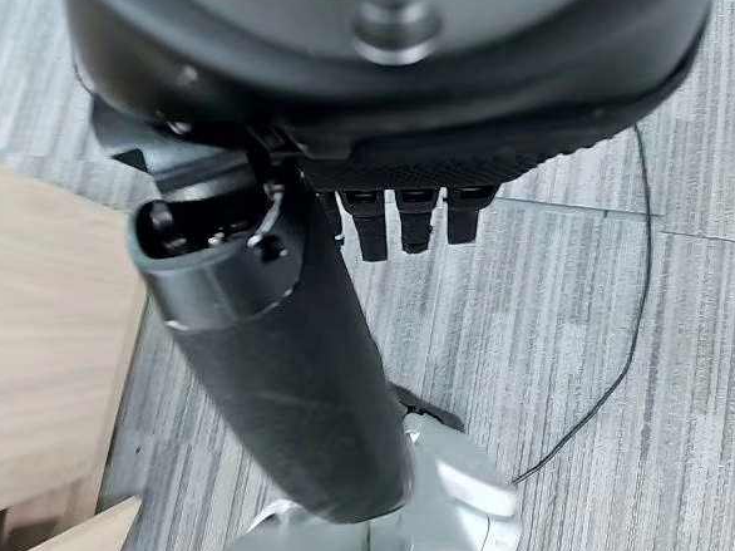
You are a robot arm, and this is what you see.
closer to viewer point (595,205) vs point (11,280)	point (11,280)
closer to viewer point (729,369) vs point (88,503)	point (729,369)
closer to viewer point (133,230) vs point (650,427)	point (133,230)
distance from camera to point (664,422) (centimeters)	53.2
